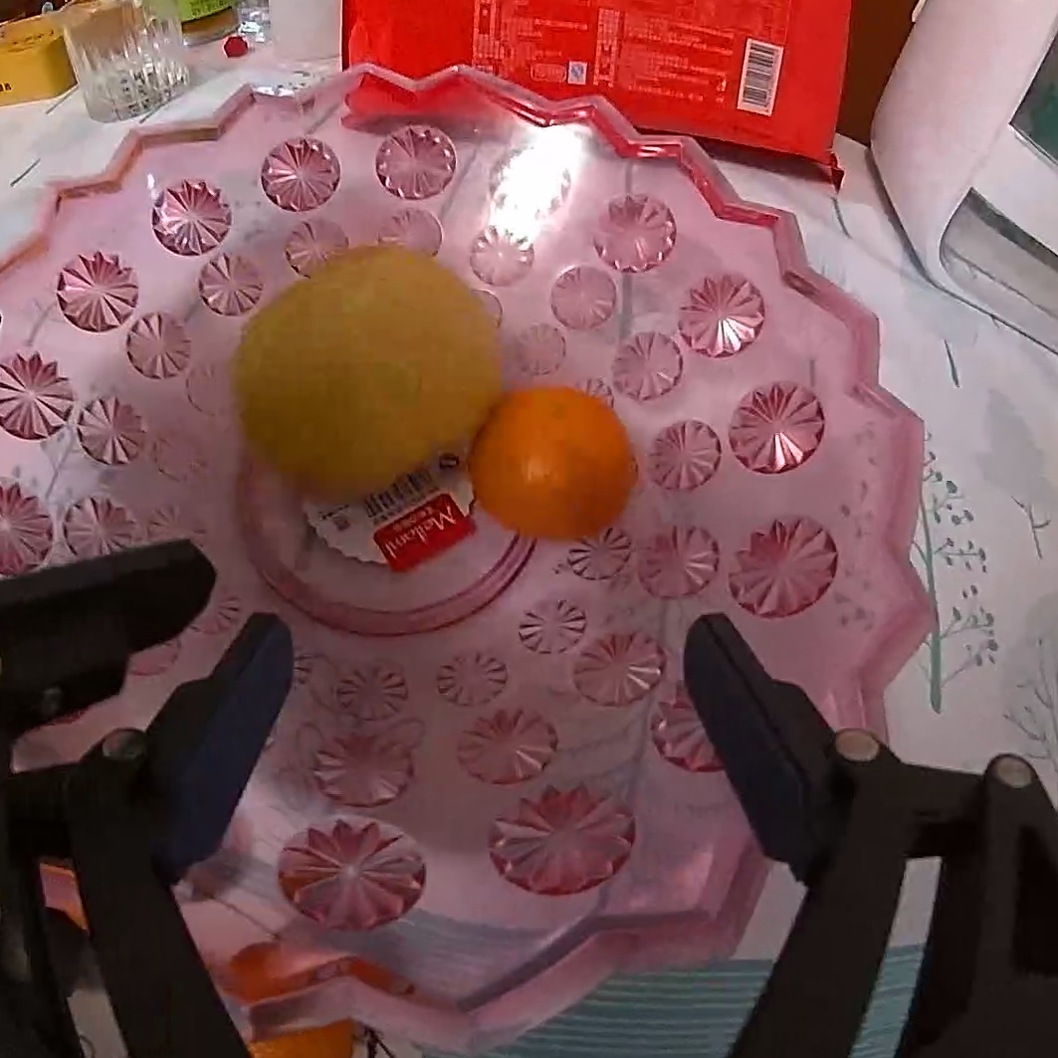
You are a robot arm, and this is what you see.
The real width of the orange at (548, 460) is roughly 4 cm.
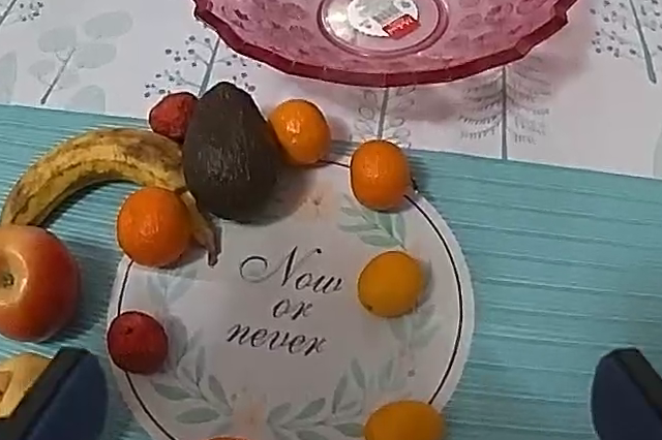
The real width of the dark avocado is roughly 6 cm.
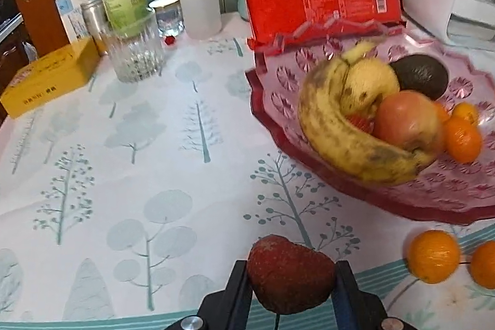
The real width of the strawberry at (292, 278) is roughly 3 cm.
